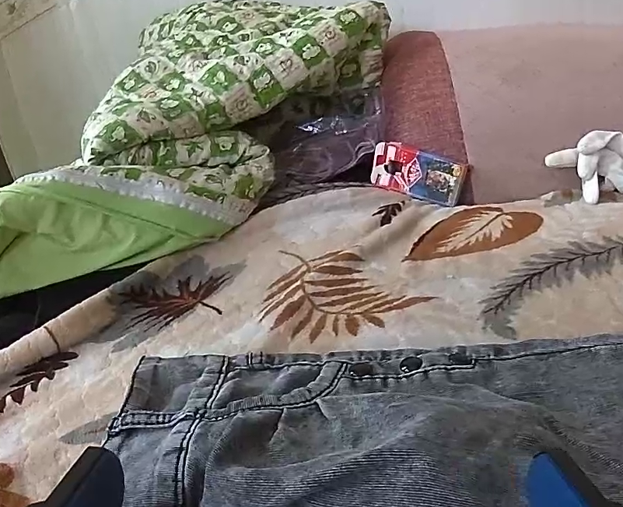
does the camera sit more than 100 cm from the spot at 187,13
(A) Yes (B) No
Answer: B
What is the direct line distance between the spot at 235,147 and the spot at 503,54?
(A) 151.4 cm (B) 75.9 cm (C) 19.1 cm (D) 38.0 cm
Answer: D
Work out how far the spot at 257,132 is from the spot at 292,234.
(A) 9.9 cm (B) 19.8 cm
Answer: B
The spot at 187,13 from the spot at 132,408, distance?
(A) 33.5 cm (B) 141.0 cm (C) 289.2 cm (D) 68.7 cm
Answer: D
